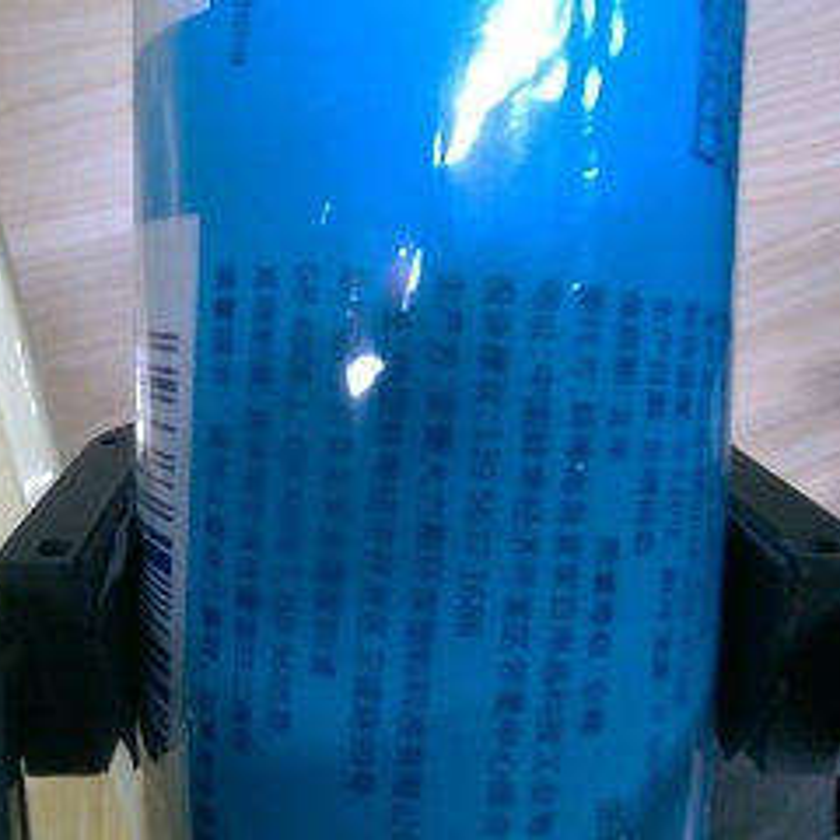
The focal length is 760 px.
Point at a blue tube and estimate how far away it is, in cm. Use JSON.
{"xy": [439, 169], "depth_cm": 5.8}
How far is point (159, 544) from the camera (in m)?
0.070
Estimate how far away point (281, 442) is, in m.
0.061
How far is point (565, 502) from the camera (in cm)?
6.0
